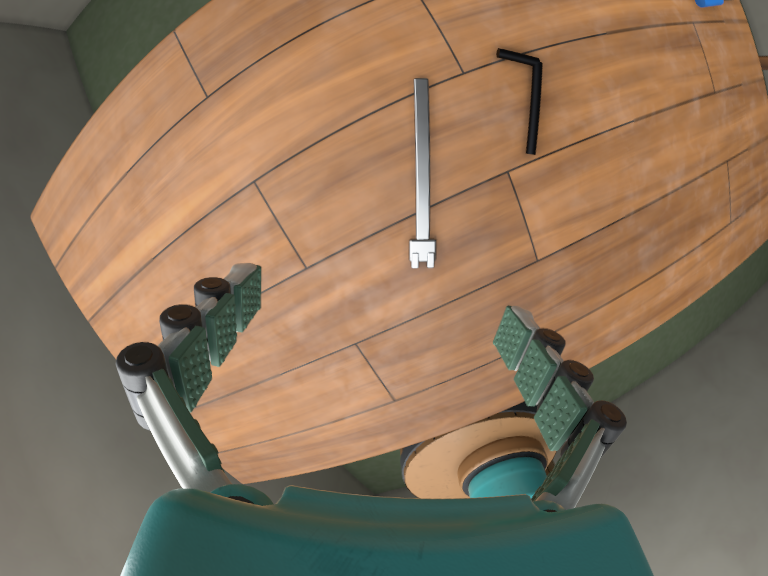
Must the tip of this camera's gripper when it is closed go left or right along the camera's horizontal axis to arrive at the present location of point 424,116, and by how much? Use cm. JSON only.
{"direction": "right", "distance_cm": 4.2}

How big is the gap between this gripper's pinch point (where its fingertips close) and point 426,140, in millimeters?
234

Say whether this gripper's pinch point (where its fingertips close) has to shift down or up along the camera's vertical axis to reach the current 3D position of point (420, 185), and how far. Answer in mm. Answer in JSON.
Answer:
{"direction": "up", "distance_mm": 118}

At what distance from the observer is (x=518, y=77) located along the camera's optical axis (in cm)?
28.3

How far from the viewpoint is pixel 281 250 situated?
0.367 metres

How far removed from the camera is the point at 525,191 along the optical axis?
339mm

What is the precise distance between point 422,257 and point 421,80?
19.6 centimetres

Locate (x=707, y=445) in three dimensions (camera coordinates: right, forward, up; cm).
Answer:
(172.8, 95.2, -84.1)

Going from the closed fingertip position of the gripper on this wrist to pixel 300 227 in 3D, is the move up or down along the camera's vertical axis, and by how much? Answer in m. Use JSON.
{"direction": "up", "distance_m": 0.077}

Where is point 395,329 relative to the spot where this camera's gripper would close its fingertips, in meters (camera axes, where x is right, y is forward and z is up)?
(0.015, 0.264, -0.045)

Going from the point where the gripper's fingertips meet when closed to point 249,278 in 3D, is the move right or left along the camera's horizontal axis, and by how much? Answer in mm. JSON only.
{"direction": "left", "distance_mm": 56}

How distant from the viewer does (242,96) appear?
289 mm

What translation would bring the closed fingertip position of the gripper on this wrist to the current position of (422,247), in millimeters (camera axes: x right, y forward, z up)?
(43, 211, 54)

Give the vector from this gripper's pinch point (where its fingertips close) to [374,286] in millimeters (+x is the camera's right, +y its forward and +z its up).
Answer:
(-12, 238, 10)

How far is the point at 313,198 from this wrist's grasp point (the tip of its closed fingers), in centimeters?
23.4

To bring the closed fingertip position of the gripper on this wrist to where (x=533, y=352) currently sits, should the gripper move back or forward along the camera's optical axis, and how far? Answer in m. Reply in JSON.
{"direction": "back", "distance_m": 0.030}

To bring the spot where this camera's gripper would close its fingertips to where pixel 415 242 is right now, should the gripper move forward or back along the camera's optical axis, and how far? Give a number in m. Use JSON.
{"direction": "forward", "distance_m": 0.209}

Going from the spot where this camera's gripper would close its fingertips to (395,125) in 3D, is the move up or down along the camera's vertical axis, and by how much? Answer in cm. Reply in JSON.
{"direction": "up", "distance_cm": 17.9}
